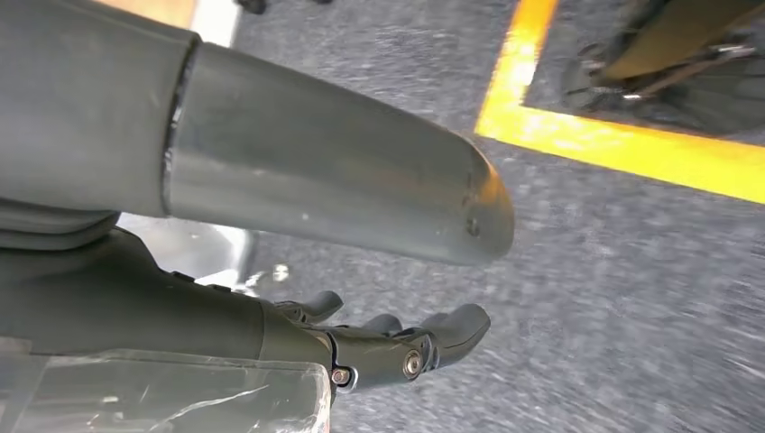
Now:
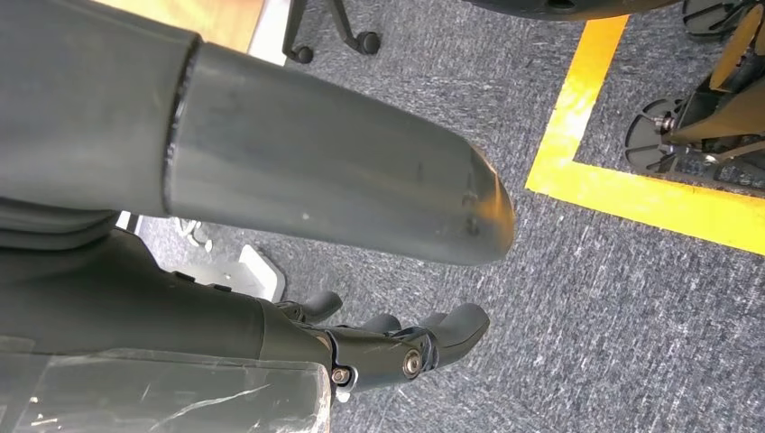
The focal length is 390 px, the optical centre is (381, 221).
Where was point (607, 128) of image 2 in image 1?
[548, 73]
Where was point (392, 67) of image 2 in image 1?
[347, 17]
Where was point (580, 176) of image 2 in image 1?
[524, 119]
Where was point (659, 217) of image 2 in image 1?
[592, 154]
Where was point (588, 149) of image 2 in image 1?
[532, 93]
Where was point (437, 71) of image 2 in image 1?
[391, 20]
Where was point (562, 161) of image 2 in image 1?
[509, 106]
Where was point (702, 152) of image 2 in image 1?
[626, 92]
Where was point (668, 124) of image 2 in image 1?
[596, 67]
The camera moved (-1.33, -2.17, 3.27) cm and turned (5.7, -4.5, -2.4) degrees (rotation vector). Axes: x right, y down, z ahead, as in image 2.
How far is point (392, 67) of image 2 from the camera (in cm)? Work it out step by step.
Match in image 1: (347, 17)
Lens distortion: small
Without the rotation = (347, 17) rotated by (-5.7, 4.5, 2.4) degrees = (386, 64)
Shift in x = 386 − 392 = -6 px, too small to triangulate
Estimated depth ≈ 86.3 cm
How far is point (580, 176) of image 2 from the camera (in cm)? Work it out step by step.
Match in image 1: (524, 119)
Lens distortion: small
Without the rotation = (524, 119) rotated by (-5.7, 4.5, 2.4) degrees = (560, 164)
Shift in x = 560 − 580 = -20 px
Pixels from centre = 560 − 381 = 179 px
Depth = (focal length × move right − pixels from centre × move ahead) / shift = (390 × (-1.33) − 179 × 3.27) / (-20) = (-518.7 − 585.33) / (-20) = -1104.03 / (-20) = 55.2 cm
